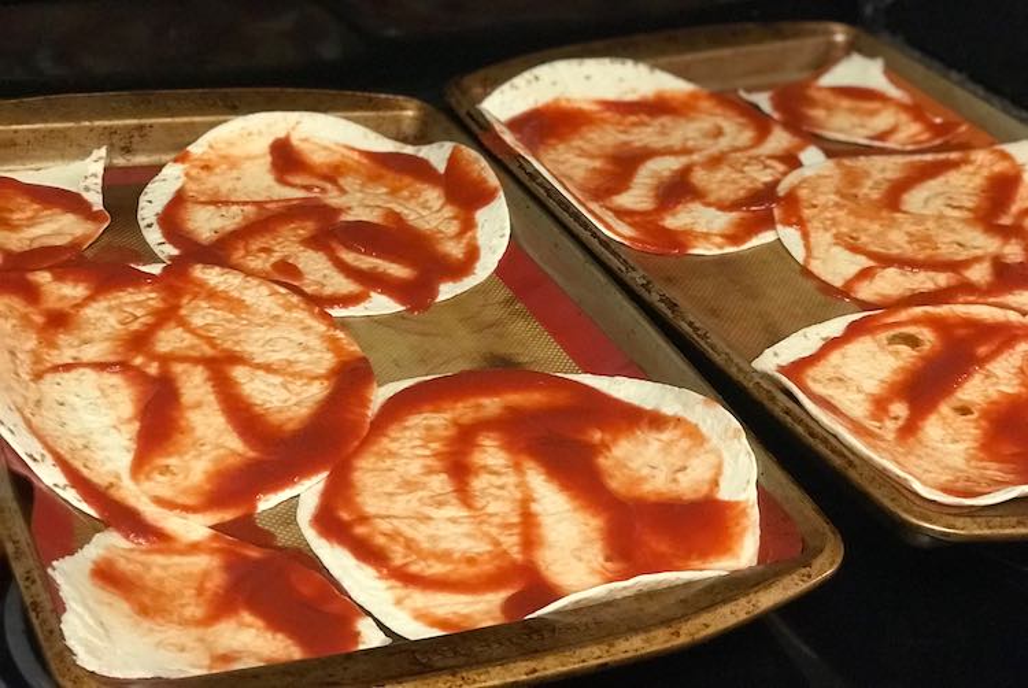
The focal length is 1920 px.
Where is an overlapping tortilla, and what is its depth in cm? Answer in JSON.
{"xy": [532, 498], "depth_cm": 82.3}
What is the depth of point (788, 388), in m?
0.88
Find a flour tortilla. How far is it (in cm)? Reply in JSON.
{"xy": [613, 387], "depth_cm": 87.8}
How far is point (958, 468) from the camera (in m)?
0.86
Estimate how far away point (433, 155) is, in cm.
105.0
